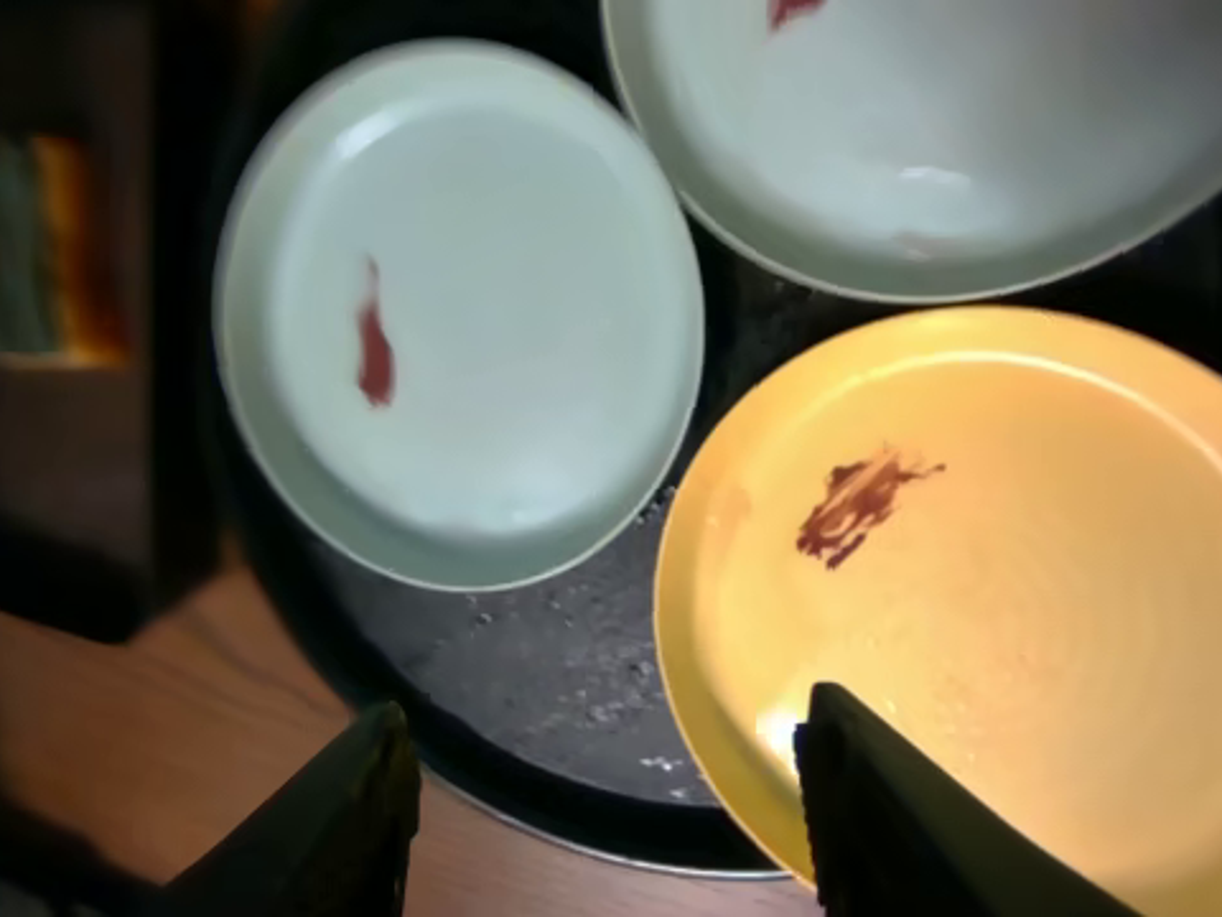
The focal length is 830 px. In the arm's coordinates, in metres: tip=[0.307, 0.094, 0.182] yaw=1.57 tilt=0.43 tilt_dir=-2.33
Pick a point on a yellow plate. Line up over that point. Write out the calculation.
Yellow plate: at (1009, 531)
Going straight down, the gripper lands at: (764, 493)
Gap right in the picture ≈ 0.071 m
Gap up in the picture ≈ -0.006 m
Picture right, in the arm's axes = (cos(yaw), sin(yaw)) = (cos(1.57), sin(1.57)) = (0.001, 1.000)
Picture up, in the arm's axes = (-sin(yaw), cos(yaw)) = (-1.000, 0.001)
Move = gap right × picture right + gap up × picture up = 0.071 × (0.001, 1.000) + (-0.006) × (-1.000, 0.001) = (0.006, 0.071) m
Target = tip + move = (0.307, 0.094) + (0.006, 0.071) = (0.313, 0.165) m
Length of the move = √(0.006² + 0.071²) = 0.071 m
Lined up before moving (within 0.02 m)? 0.071 ≥ 0.02, so no
